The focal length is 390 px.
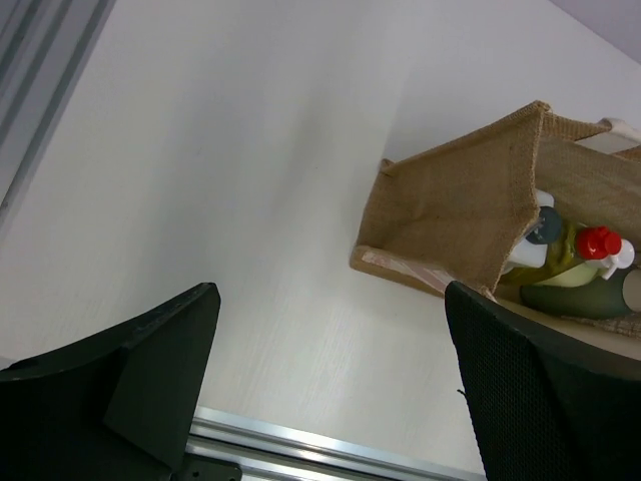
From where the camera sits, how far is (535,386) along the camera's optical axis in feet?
0.266

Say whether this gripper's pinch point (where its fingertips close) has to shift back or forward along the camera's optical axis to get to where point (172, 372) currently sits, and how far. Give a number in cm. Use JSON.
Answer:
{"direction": "back", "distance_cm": 4.0}

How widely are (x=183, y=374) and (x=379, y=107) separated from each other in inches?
18.04

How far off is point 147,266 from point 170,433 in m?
0.350

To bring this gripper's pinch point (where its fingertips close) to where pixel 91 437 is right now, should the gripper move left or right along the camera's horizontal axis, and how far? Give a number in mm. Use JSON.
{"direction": "left", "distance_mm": 46}

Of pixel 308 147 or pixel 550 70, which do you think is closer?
pixel 308 147

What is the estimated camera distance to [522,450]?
0.087 m

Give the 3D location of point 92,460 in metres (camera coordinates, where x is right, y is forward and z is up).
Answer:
(-0.046, 0.076, -0.043)

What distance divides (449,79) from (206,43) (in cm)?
32.0

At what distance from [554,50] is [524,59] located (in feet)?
0.200

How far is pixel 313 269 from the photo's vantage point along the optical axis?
48.0 cm

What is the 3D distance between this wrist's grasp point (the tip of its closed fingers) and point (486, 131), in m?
0.228

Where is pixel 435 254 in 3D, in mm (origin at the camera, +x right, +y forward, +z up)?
(104, 372, -12)

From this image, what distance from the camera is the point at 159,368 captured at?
0.331 feet

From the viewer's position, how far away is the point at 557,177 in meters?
0.379

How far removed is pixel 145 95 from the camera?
16.83 inches

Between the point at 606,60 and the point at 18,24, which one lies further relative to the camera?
the point at 606,60

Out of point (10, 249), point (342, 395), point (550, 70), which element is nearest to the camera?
point (10, 249)

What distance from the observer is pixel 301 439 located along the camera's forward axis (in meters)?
0.464

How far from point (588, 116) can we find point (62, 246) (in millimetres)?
742

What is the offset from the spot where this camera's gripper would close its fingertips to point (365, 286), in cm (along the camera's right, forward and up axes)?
(4.9, 34.9, -3.8)

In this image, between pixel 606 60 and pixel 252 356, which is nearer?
pixel 252 356

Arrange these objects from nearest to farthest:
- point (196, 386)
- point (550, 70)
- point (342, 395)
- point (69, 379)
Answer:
1. point (69, 379)
2. point (196, 386)
3. point (342, 395)
4. point (550, 70)

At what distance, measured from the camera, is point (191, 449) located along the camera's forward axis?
1.396 feet

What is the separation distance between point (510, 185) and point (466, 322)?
19.1 centimetres

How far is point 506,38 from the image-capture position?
0.566 meters

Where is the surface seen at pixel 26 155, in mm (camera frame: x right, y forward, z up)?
(-306, 395, 87)
